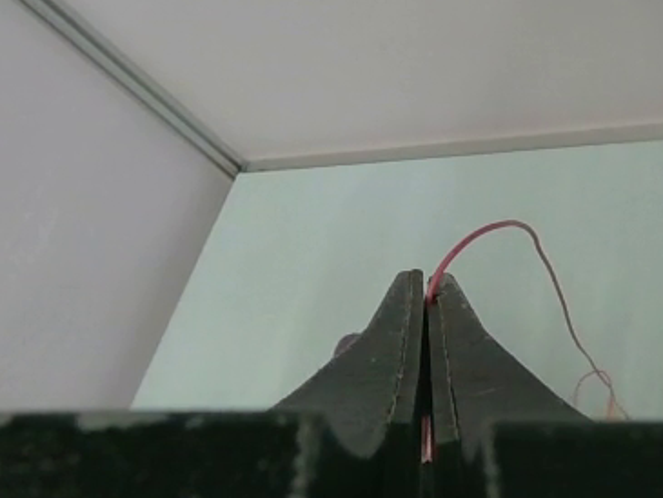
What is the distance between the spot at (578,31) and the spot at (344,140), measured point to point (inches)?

16 in.

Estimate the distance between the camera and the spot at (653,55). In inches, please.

26 in.

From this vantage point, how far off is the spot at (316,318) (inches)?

35 in.

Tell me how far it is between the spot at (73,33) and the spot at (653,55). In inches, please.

29 in.

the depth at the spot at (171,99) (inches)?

42 in.

